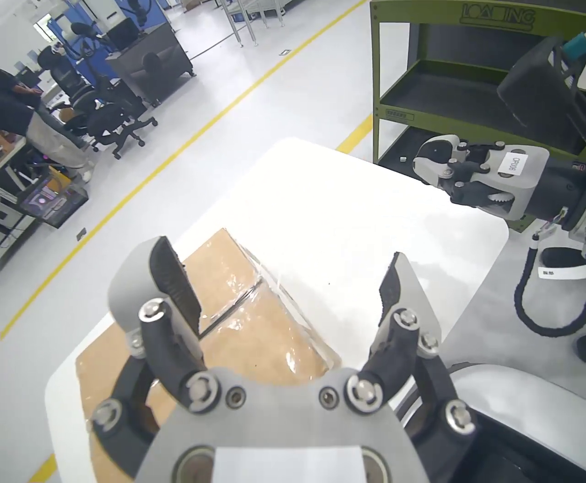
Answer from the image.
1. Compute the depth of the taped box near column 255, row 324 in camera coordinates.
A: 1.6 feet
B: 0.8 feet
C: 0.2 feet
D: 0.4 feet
B
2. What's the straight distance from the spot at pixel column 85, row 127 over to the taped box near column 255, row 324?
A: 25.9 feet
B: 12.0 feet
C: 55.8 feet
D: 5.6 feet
B
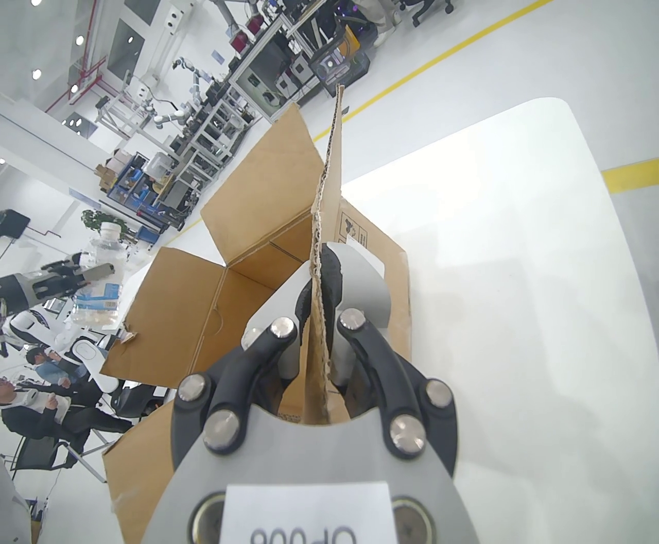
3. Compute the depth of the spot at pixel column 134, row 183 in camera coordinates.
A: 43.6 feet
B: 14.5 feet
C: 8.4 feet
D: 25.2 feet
B
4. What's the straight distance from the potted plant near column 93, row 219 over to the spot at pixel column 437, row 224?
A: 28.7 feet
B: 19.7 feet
B
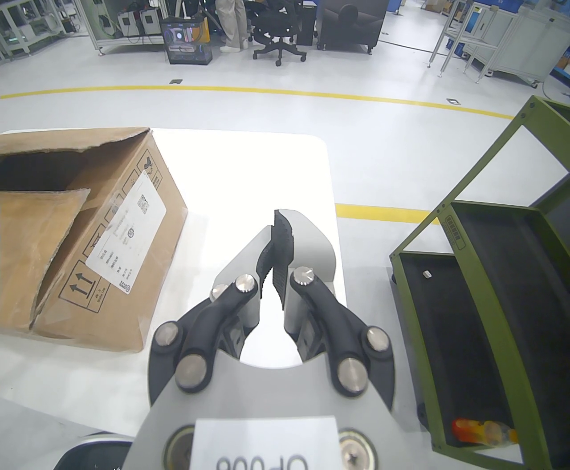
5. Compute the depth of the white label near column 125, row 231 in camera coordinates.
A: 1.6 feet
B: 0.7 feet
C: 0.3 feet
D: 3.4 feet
B
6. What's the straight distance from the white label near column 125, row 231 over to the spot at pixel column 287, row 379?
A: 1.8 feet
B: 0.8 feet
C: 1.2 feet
B
